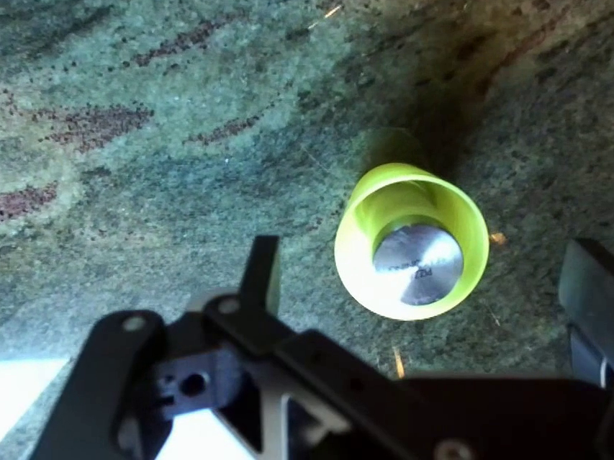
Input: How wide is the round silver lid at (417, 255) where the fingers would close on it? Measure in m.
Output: It's about 0.042 m across.
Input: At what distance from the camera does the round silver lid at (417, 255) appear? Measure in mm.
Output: 254 mm.
